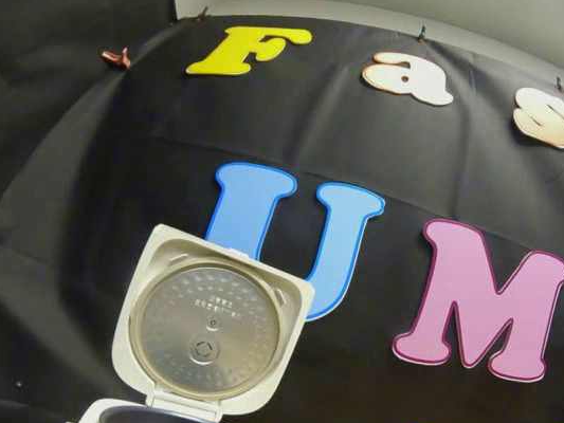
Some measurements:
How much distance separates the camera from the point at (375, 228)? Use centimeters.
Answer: About 60.7 centimeters
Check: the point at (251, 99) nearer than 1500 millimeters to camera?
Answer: Yes
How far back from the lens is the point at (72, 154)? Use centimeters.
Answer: About 73.1 centimeters
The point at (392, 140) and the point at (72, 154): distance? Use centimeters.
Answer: About 75.4 centimeters
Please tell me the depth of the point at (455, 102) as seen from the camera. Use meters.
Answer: About 0.738 meters
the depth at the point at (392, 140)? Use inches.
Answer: About 27.3 inches
